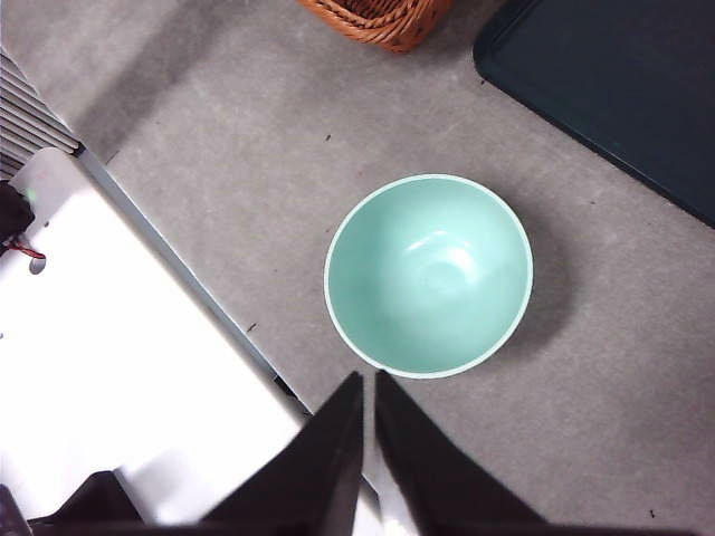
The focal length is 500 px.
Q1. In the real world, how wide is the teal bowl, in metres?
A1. The width of the teal bowl is 0.122m.

